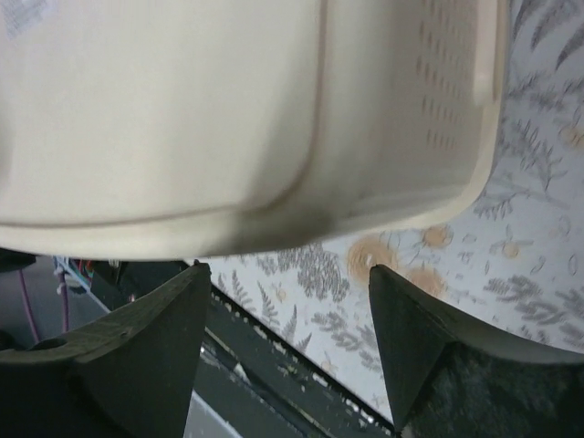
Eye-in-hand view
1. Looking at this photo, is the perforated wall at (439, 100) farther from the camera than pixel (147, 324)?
yes
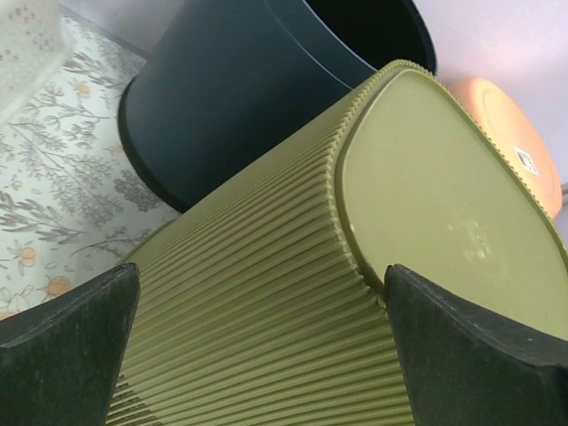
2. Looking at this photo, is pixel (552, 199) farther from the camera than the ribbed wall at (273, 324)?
yes
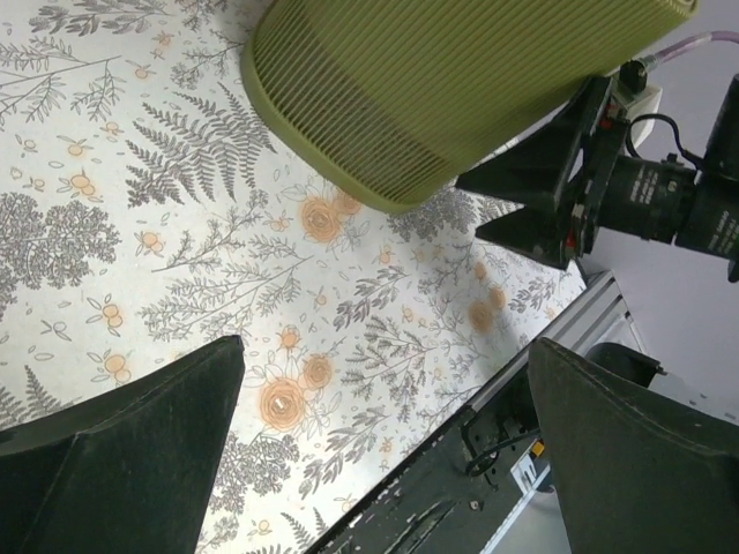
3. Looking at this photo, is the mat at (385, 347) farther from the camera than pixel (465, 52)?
yes
